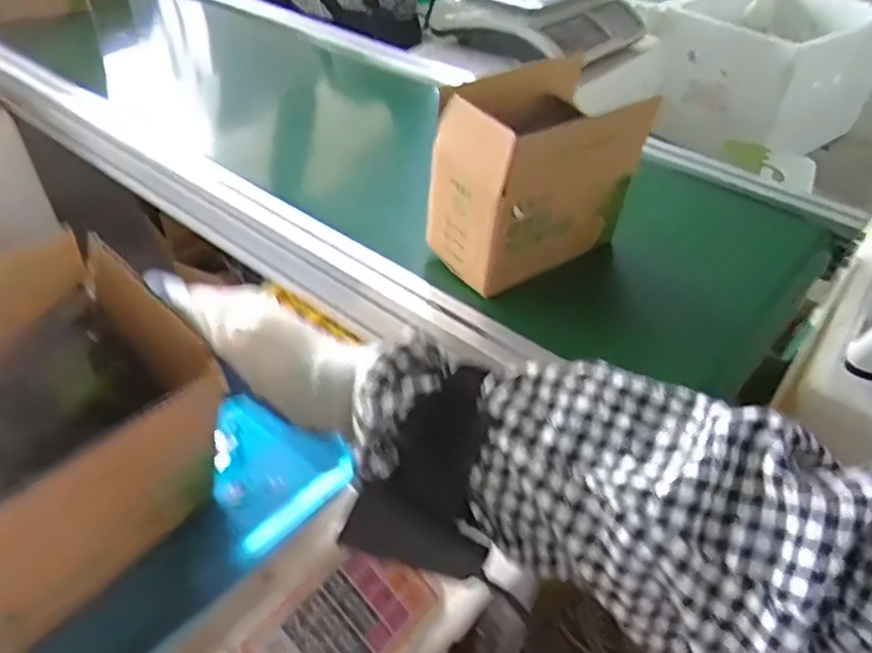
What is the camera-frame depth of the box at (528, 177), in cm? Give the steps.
Edges: (534, 61), (534, 277)
True span across the line of sight ~ 21.7 cm
Apparent span = 277 - 61 = 216 px
Focal length ~ 660 px
Distance from the camera = focal length * true span / apparent span = 660 * 21.7 / 216 = 66.3 cm
